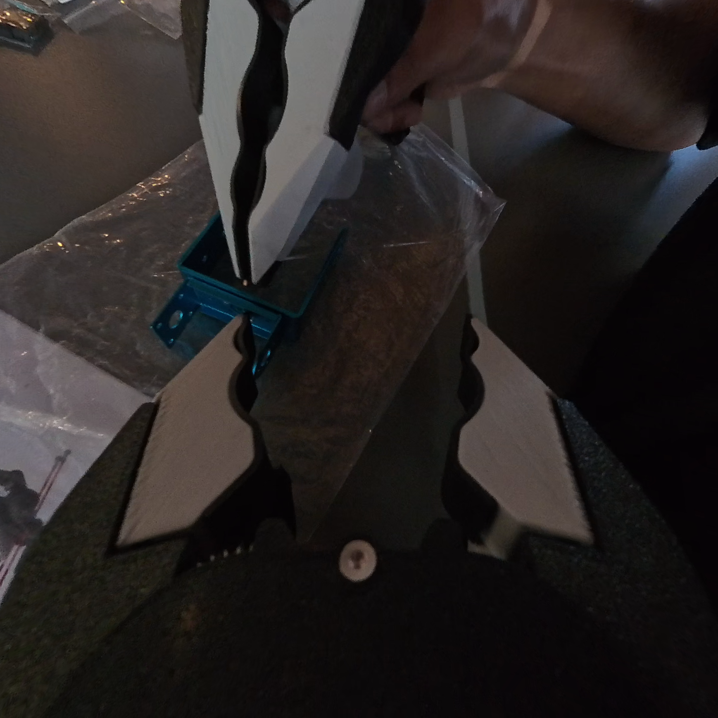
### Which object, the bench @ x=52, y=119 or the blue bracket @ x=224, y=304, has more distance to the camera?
bench

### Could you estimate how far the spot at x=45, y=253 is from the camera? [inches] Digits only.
6.0

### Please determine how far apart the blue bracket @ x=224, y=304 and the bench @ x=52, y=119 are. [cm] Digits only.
15.5

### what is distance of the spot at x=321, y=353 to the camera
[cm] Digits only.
16.4

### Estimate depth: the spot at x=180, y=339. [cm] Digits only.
15.2

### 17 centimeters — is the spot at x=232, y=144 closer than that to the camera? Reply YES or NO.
YES

